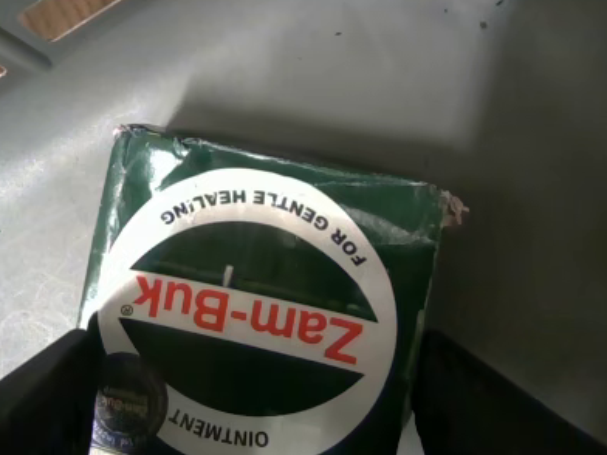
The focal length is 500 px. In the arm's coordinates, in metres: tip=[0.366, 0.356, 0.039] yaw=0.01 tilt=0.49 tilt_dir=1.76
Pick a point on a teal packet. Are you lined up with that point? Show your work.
Teal packet: pixel (257, 282)
Where the gripper would land: (244, 360)
Error right in the picture ≈ 0.003 m
Error up in the picture ≈ 0.016 m
Picture right, in the arm's axes = (cos(yaw), sin(yaw)) = (cos(0.01), sin(0.01)) = (1.000, 0.010)
Picture up, in the arm's axes = (-sin(yaw), cos(yaw)) = (-0.010, 1.000)
Move = error right * picture right + error up * picture up = 0.003 * (1.000, 0.010) + 0.016 * (-0.010, 1.000) = (0.003, 0.016) m
Target = tip + move = (0.366, 0.356) + (0.003, 0.016) = (0.369, 0.372) m
Distance to move = sqrt(0.003^2 + 0.016^2) = 0.016 m
Lined up (within 0.02 m)? 0.016 < 0.02, so yes
